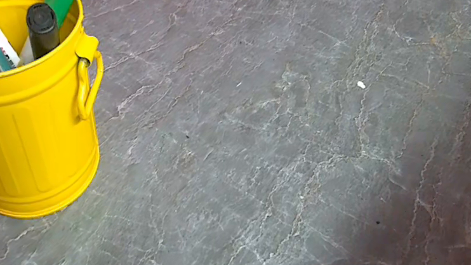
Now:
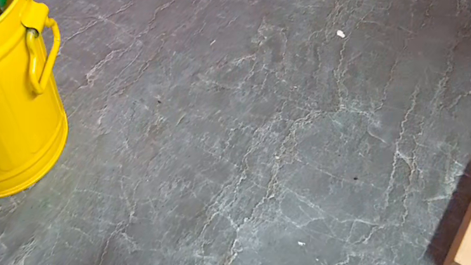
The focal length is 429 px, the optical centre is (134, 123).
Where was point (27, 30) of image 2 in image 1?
[79, 60]
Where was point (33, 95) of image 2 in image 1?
[77, 120]
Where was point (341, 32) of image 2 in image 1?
[362, 83]
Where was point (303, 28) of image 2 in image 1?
[325, 77]
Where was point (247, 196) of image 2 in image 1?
[272, 232]
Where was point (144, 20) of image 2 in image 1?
[173, 60]
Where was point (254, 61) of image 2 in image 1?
[279, 105]
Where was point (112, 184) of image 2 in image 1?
[141, 212]
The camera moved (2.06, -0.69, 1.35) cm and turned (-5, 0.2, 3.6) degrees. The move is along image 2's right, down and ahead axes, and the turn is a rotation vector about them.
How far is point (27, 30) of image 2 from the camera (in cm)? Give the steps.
In image 1: (79, 60)
Lens distortion: small, but non-square pixels can throw off triangulation
Depth by eye ≈ 21.4 cm
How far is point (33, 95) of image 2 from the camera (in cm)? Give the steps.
In image 1: (77, 120)
Lens distortion: small
Without the rotation = (77, 120) rotated by (5, -0.2, -3.6) degrees = (74, 86)
Disparity in x = 74 − 33 = 41 px
Pixels from centre = 74 − 134 = -60 px
Depth = (focal length × move right − pixels from centre × move ahead) / disparity = (429 × 2.06 − (-60) × 1.35) / 41 = (883.74 − (-81)) / 41 = 964.74 / 41 = 23.5 cm
